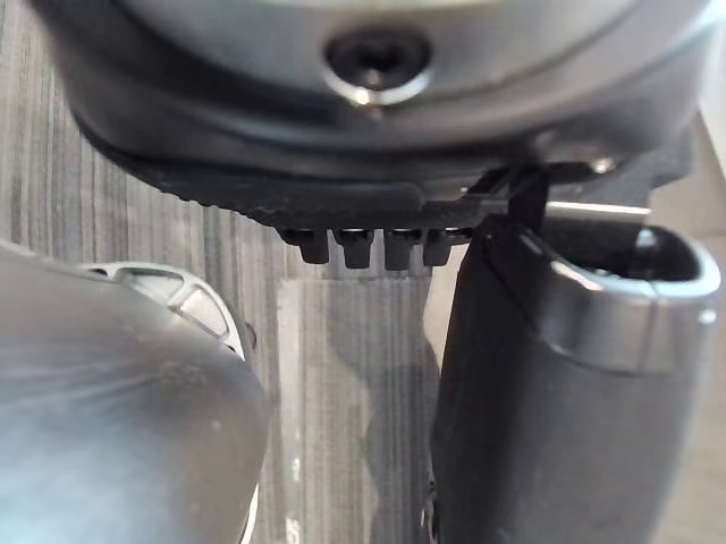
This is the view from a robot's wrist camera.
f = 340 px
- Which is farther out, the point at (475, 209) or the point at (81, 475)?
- The point at (475, 209).
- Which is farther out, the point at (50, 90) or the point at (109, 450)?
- The point at (50, 90).
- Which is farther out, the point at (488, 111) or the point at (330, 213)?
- The point at (330, 213).
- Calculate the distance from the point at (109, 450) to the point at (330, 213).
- 62 mm.
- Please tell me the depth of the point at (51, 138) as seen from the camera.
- 486 mm.
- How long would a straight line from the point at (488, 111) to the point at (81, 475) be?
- 79 mm.
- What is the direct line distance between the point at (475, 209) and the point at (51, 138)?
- 682 mm.
